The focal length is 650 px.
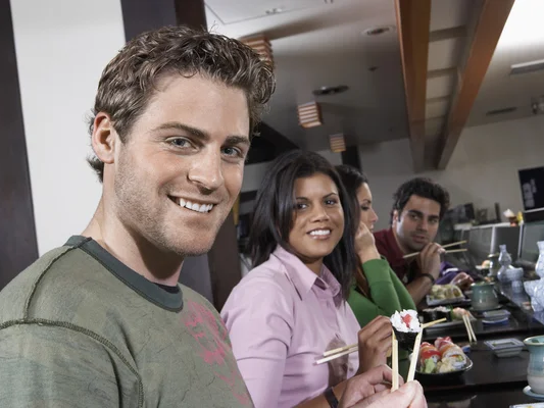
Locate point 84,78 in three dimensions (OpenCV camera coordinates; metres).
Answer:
(-0.50, -0.34, 1.75)

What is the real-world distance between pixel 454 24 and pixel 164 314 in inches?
212

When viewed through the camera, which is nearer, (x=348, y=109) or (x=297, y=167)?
(x=297, y=167)

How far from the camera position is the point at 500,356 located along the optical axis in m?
2.25

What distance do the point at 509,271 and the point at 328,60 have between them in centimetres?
394

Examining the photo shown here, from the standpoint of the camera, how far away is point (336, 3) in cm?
553

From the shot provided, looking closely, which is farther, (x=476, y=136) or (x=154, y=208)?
(x=476, y=136)

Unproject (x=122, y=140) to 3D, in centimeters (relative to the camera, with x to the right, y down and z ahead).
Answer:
(-21, -9, 94)

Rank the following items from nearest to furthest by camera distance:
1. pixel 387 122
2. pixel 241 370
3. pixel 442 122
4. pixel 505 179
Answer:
pixel 241 370 < pixel 442 122 < pixel 387 122 < pixel 505 179

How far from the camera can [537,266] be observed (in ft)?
9.14

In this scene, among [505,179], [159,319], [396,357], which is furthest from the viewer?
[505,179]

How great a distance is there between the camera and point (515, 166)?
14.8 metres

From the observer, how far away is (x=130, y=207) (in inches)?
35.8

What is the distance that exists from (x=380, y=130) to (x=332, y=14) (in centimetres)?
745

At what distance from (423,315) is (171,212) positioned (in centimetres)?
272

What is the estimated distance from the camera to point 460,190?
15.0 metres

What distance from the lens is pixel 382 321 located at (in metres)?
1.83

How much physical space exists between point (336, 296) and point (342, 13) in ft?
13.5

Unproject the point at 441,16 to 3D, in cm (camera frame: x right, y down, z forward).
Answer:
(141, -155, 542)

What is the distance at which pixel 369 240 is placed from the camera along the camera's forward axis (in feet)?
10.6

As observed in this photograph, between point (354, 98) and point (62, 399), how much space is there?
8.95m

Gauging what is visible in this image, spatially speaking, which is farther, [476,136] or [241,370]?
[476,136]

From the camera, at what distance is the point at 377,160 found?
50.6 ft
